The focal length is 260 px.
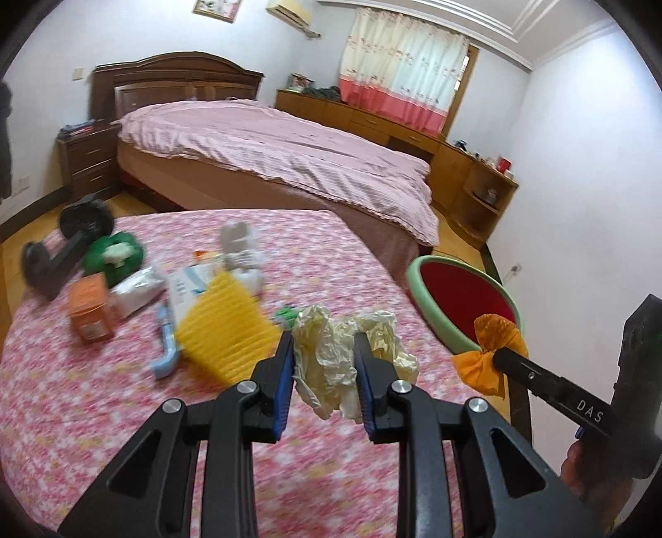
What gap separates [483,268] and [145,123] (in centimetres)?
282.5

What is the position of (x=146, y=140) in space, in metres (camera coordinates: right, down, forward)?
(-1.027, -0.752, 1.015)

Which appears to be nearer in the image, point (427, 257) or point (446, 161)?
point (427, 257)

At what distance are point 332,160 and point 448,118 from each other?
2.603 meters

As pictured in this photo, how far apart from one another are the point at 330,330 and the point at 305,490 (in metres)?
0.145

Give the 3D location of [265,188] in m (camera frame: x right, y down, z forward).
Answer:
(-0.237, -0.322, 0.906)

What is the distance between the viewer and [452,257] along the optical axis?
1.920 m

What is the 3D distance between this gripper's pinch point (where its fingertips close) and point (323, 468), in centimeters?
12.3

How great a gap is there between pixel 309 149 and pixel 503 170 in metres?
2.209

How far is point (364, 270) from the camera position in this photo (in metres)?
0.382

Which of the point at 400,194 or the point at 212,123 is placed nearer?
the point at 400,194

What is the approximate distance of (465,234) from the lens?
7.569 feet

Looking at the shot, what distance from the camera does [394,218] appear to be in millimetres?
830

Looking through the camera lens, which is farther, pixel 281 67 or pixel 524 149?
pixel 281 67

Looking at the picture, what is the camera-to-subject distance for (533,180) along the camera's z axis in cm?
150.9

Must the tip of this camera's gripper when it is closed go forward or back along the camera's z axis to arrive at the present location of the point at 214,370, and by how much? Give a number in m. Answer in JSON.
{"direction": "forward", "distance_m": 0.050}

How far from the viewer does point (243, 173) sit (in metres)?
0.910

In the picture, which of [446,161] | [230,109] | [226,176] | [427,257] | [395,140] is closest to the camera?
[427,257]

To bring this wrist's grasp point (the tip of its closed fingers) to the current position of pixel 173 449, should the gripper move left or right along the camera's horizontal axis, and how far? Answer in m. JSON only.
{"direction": "left", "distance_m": 0.041}

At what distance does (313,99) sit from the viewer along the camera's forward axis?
277.1 centimetres

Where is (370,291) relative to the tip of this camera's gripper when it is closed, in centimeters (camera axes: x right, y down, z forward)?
(5.9, -1.0, 21.5)

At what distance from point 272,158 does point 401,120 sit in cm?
269.8

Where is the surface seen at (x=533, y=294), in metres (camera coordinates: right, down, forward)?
(1.219, 0.120, 1.144)

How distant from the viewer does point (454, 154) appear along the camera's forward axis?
2.420 metres

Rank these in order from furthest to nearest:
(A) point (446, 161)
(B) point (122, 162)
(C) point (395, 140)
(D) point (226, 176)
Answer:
1. (C) point (395, 140)
2. (A) point (446, 161)
3. (B) point (122, 162)
4. (D) point (226, 176)

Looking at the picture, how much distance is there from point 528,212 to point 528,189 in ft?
0.915

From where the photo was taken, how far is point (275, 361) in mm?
91
